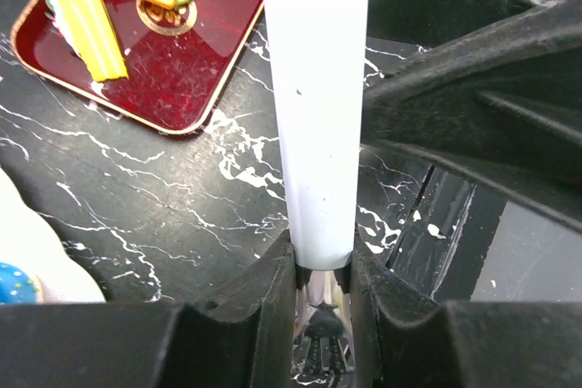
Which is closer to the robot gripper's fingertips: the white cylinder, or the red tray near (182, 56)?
white cylinder

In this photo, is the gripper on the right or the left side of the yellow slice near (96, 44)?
right

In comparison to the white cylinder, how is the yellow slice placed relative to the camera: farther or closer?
farther

